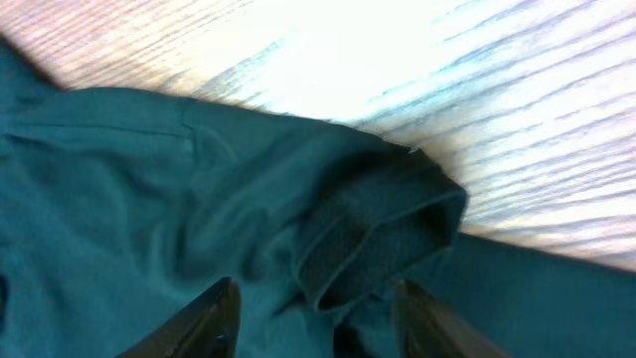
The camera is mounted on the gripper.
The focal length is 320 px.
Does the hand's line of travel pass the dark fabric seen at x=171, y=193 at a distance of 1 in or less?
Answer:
No.
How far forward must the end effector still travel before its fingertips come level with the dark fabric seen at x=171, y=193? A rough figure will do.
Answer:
That'd be 10 cm.
